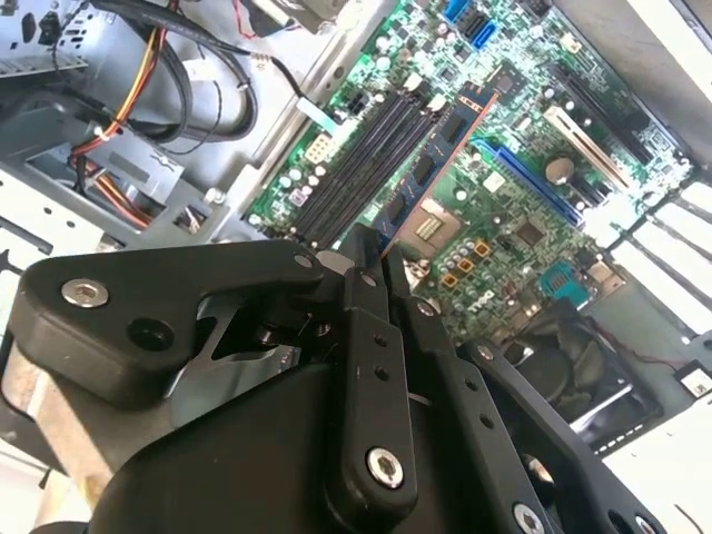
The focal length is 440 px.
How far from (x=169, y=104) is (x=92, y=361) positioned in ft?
0.98

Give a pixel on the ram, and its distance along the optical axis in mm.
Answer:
(439, 161), 140 mm

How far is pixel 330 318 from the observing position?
108mm

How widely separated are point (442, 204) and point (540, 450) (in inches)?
10.22

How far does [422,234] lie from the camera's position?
0.35 meters

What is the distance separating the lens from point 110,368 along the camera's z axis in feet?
0.21

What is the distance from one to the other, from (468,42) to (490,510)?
287 millimetres

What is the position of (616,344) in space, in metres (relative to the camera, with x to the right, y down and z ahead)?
(0.170, 0.051, 0.284)

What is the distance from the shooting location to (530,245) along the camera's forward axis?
35.2cm

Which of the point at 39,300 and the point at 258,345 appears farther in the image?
the point at 258,345

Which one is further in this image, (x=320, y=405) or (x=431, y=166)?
(x=431, y=166)

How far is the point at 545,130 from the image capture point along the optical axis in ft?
1.01

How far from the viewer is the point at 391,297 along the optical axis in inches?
4.91

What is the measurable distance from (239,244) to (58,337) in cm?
4.7

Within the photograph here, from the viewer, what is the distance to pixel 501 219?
13.49 inches

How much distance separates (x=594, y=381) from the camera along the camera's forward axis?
0.849ft

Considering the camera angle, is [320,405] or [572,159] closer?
[320,405]

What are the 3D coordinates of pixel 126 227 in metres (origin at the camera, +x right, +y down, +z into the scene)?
(-0.134, -0.023, 0.257)
